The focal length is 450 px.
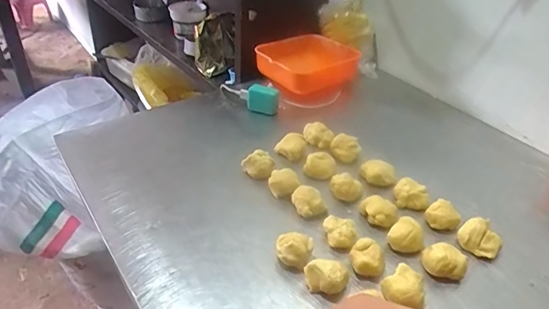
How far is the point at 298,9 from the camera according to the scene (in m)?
0.828

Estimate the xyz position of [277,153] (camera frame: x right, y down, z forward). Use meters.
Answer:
(0.004, -0.001, 0.628)

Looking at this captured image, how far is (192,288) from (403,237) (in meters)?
0.228

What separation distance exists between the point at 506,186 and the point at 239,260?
1.248ft

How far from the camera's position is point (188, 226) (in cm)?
51.0

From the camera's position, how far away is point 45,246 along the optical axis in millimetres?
765

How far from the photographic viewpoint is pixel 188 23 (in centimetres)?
115.5

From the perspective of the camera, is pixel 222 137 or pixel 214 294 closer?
pixel 214 294

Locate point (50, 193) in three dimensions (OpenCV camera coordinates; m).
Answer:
(-0.372, 0.064, 0.747)

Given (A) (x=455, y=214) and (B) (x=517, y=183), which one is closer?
(A) (x=455, y=214)

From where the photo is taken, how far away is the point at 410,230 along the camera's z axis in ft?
1.596

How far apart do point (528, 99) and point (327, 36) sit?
0.372m

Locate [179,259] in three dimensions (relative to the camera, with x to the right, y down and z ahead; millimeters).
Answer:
(-100, 110, 471)

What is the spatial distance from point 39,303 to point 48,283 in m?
0.085

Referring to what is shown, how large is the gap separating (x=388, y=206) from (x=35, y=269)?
1.216 metres

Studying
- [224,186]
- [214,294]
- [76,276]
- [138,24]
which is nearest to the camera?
[214,294]

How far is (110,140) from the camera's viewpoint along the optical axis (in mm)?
639

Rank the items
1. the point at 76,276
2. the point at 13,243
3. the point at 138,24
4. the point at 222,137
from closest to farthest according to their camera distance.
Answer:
the point at 222,137 < the point at 13,243 < the point at 76,276 < the point at 138,24

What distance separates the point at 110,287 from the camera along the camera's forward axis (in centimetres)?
90.9

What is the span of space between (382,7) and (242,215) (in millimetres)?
523

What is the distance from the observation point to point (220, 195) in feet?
1.846

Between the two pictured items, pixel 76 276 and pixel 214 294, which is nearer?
pixel 214 294

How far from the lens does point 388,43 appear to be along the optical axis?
86.5cm
